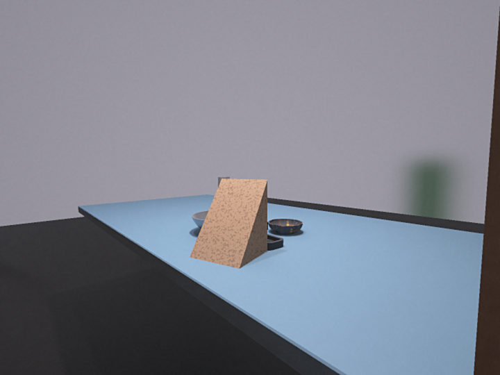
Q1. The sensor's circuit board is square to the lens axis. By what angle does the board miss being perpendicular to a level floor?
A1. 5°

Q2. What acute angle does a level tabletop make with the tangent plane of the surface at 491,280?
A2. 90°

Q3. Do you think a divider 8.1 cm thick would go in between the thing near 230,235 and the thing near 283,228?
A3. yes

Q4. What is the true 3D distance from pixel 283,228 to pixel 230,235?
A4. 20.0 cm

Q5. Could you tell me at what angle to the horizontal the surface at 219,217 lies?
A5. 54°

